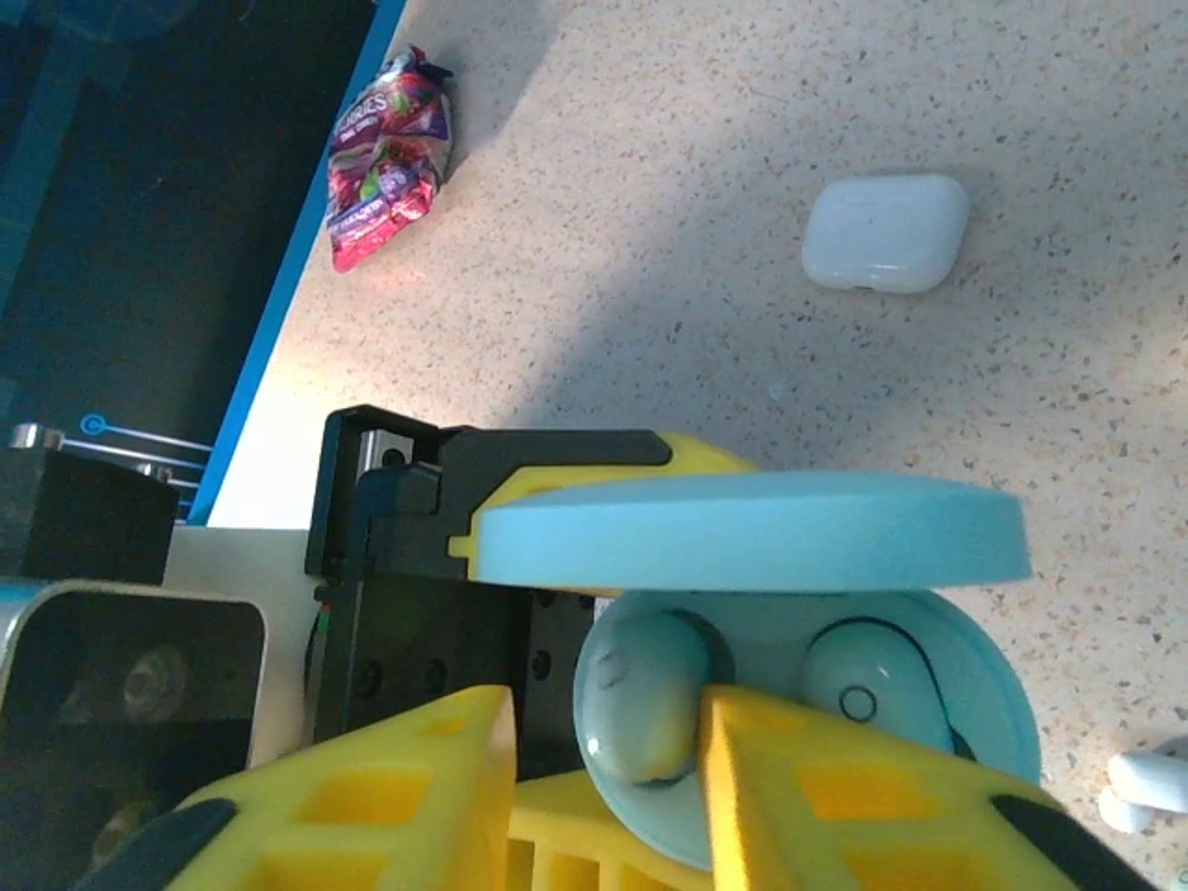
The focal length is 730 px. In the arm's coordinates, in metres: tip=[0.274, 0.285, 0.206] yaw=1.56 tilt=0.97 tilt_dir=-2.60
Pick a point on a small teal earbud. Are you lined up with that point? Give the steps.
Small teal earbud: at (650, 667)
Spot straight below the gripper: (607, 722)
Error right in the picture ≈ 0.006 m
Error up in the picture ≈ 0.006 m
Picture right, in the arm's axes = (cos(yaw), sin(yaw)) = (cos(1.56), sin(1.56)) = (0.011, 1.000)
Picture up, in the arm's axes = (-sin(yaw), cos(yaw)) = (-1.000, 0.011)
Move = error right · picture right + error up · picture up = 0.006 · (0.011, 1.000) + 0.006 · (-1.000, 0.011) = (-0.006, 0.006) m
New position = tip + move = (0.274, 0.285) + (-0.006, 0.006) = (0.268, 0.291) m
Length of the move = √((-0.006)² + 0.006²) = 0.008 m
Lined up (within 0.02 m)? 0.008 < 0.02, so yes
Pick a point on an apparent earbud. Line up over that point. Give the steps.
Apparent earbud: at (867, 676)
Spot straight below the gripper: (607, 722)
Error right in the picture ≈ 0.031 m
Error up in the picture ≈ 0.005 m
Picture right, in the arm's axes = (cos(yaw), sin(yaw)) = (cos(1.56), sin(1.56)) = (0.011, 1.000)
Picture up, in the arm's axes = (-sin(yaw), cos(yaw)) = (-1.000, 0.011)
Move = error right · picture right + error up · picture up = 0.031 · (0.011, 1.000) + 0.005 · (-1.000, 0.011) = (-0.005, 0.031) m
New position = tip + move = (0.274, 0.285) + (-0.005, 0.031) = (0.269, 0.316) m
Length of the move = √((-0.005)² + 0.031²) = 0.031 m
Lined up before the move (within 0.02 m)? 0.031 ≥ 0.02, so no
